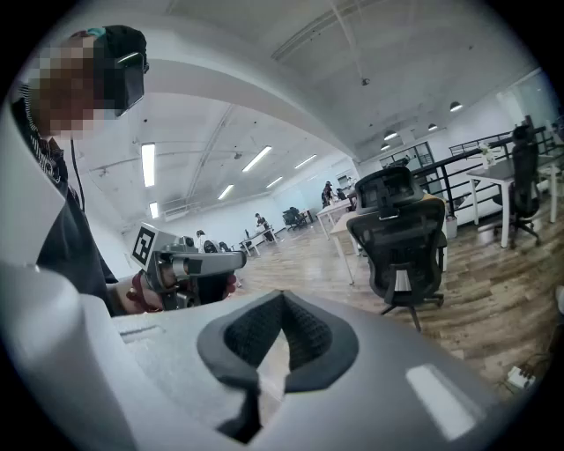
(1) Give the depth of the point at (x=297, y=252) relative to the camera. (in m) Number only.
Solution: 3.682
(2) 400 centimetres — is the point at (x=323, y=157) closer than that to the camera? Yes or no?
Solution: no
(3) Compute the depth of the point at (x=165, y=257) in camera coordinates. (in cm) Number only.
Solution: 15.6
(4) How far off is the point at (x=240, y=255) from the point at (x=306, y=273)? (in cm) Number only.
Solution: 243.8
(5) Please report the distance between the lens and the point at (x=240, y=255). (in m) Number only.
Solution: 0.173
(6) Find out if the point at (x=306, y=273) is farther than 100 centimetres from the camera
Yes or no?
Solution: yes
